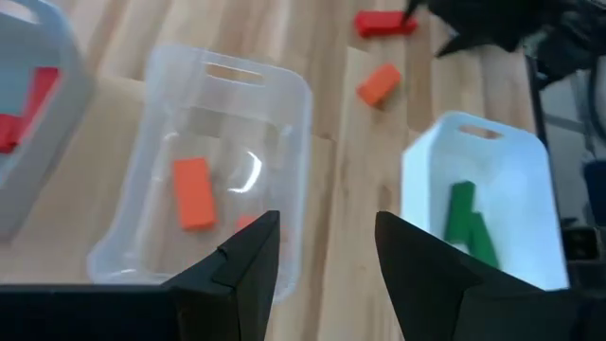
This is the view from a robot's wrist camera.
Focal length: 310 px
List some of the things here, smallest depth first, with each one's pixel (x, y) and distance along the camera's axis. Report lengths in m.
1. orange block: [193, 186], 0.271 m
2. red block: [44, 79], 0.277 m
3. clear plastic bin: [251, 121], 0.339 m
4. green block: [457, 230], 0.350 m
5. green block: [480, 245], 0.350 m
6. white plastic bin: [508, 167], 0.374 m
7. orange block: [376, 87], 0.385 m
8. red block: [367, 24], 0.413 m

